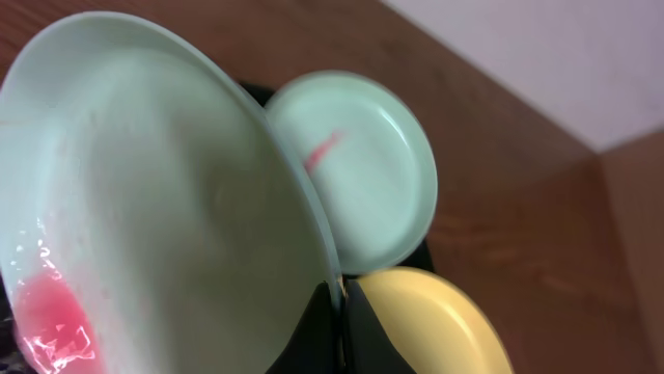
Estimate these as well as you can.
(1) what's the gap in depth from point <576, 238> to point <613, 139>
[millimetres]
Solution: 141 mm
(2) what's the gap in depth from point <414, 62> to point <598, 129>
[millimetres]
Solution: 166 mm
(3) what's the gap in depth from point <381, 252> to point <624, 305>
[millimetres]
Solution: 229 mm
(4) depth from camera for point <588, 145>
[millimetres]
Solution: 707 mm
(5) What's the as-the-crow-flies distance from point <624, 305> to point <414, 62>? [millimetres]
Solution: 515 mm
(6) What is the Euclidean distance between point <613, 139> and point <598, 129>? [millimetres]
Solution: 52 mm
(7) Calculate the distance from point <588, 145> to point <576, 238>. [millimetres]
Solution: 280 mm
